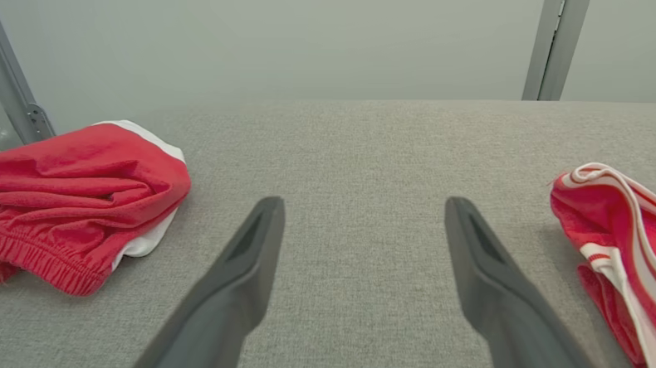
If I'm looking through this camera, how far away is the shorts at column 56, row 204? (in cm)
~24.3 centimetres.
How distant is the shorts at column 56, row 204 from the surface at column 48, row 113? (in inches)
~29.8 inches.
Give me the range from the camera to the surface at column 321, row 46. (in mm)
~728 millimetres.
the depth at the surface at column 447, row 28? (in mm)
~693 millimetres.
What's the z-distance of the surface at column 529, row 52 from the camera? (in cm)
~70.2 centimetres.
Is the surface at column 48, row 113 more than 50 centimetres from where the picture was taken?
Yep.
